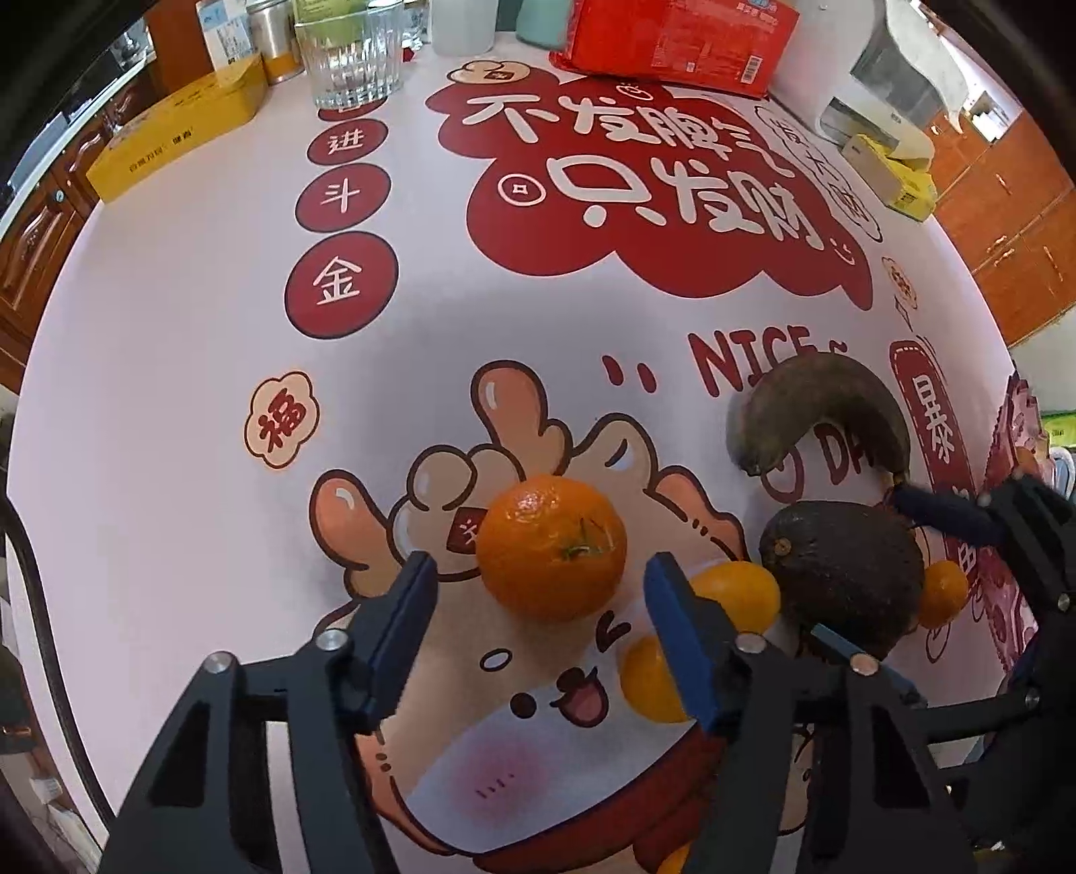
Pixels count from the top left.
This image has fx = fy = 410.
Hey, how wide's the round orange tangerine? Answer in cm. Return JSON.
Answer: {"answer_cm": 4.2}
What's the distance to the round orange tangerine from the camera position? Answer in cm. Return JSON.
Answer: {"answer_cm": 10.6}
